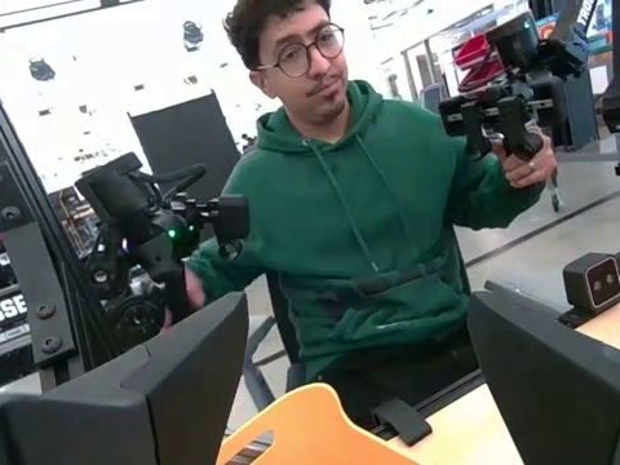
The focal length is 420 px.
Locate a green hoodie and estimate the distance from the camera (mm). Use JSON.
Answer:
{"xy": [366, 220], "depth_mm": 612}

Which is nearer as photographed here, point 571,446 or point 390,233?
point 571,446

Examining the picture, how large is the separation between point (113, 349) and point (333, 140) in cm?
39.8

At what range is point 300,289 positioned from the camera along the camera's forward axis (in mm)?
643

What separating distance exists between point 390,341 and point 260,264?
22.8 cm

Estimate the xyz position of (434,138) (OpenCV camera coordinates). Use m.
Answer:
(0.189, -0.141, 0.624)

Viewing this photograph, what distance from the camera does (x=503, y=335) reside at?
0.09 m

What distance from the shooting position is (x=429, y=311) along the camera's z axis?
0.62 meters

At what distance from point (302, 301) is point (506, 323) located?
572 millimetres

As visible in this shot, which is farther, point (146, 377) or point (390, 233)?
point (390, 233)

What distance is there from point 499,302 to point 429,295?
1.833 ft

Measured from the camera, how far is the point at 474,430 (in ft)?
1.07

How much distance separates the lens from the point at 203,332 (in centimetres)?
7.9

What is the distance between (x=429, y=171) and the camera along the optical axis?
62.2cm

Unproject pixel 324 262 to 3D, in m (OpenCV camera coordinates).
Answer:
(0.023, 0.045, 0.619)

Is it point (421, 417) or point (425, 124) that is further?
point (425, 124)

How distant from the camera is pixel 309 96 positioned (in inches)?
22.63

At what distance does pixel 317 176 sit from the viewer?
0.61 m
